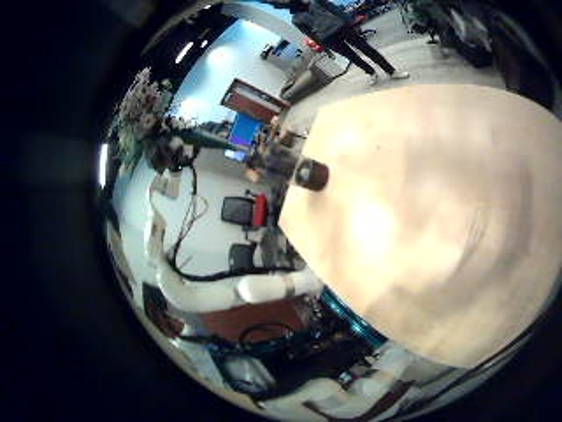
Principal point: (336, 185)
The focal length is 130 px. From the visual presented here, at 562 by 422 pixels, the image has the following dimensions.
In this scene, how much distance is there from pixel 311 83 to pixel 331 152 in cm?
295.8

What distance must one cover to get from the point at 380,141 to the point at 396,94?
0.660 feet

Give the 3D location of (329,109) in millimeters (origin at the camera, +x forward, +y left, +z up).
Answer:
(654, 44, 413)

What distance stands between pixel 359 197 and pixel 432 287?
312 millimetres

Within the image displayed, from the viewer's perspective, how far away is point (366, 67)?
1321 mm

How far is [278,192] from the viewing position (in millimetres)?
2515

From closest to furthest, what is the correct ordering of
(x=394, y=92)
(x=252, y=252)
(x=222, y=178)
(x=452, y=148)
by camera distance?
1. (x=452, y=148)
2. (x=394, y=92)
3. (x=252, y=252)
4. (x=222, y=178)

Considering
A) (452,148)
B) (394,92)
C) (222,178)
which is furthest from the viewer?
(222,178)

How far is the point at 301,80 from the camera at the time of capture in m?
2.465

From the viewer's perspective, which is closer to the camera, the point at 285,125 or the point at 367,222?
the point at 367,222

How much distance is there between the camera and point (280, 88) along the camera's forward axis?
3.205 metres

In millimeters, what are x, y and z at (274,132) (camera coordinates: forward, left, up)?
(1263, 665, 566)

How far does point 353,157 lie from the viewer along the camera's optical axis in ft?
1.494

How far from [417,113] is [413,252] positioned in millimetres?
380

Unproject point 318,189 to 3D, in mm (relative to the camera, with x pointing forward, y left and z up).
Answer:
(518, 74, -12)

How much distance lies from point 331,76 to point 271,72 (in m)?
2.180

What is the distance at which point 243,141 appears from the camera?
60.10 inches

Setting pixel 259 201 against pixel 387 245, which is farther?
pixel 259 201

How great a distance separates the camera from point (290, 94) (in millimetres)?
2941

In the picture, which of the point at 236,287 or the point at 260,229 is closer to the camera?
the point at 236,287

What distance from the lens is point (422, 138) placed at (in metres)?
0.303

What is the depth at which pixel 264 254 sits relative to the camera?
1363mm

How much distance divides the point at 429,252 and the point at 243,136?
2113 mm
